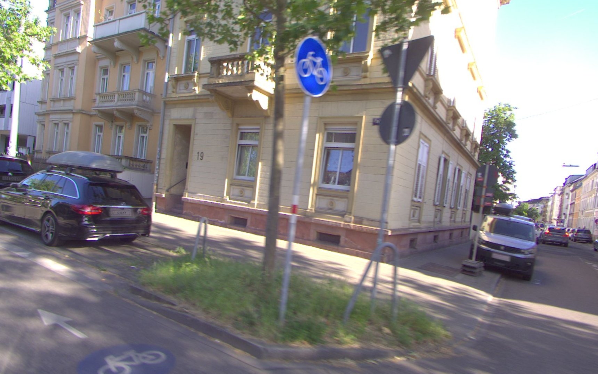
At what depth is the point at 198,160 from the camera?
520 inches

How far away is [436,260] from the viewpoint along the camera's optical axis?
35.5ft

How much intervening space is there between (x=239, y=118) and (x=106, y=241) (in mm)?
6032

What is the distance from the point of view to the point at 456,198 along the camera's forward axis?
1749 centimetres

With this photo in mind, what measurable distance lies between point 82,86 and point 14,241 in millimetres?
21717

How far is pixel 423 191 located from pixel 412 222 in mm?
1448

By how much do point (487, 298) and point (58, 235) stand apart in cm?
867

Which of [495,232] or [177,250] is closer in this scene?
[177,250]

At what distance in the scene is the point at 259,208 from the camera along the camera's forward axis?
11.4 m

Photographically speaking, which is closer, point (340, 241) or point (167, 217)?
point (340, 241)

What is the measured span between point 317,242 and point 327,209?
100 centimetres

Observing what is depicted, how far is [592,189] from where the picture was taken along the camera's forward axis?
6018cm

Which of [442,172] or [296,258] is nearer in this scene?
[296,258]

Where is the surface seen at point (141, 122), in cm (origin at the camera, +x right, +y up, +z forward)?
(-991, 386, 2181)

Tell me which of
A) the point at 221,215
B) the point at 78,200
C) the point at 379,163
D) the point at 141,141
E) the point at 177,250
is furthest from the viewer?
the point at 141,141

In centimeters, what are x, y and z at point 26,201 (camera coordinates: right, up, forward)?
(-579, -31, 731)

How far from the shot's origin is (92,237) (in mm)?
6570

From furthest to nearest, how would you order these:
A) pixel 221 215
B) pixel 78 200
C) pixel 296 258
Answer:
pixel 221 215
pixel 296 258
pixel 78 200

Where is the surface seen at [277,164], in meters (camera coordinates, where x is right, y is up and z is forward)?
(-0.29, 0.29, 4.65)

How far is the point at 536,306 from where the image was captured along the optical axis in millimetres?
6844

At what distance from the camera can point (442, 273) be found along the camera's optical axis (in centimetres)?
863

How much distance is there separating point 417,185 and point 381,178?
7.74 feet

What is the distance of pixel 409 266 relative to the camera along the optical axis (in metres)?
9.01
